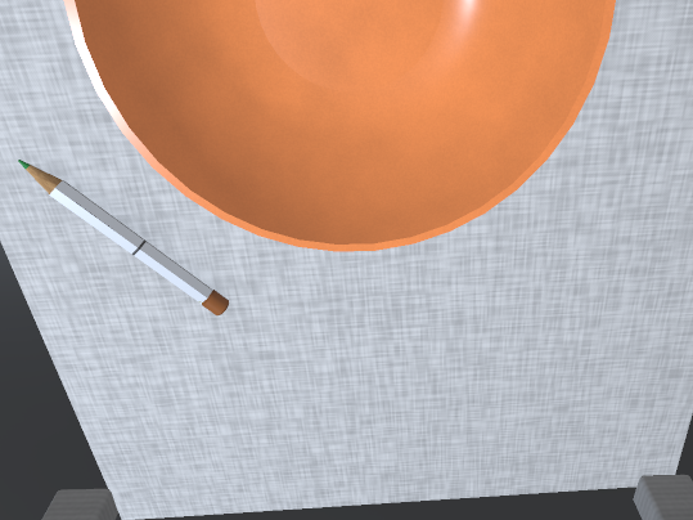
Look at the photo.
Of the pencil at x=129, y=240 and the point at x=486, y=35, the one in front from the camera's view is the point at x=486, y=35.
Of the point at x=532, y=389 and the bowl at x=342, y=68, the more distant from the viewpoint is the point at x=532, y=389.
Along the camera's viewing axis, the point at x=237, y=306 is 283 mm out.
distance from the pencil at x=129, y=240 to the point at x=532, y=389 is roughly 212 mm
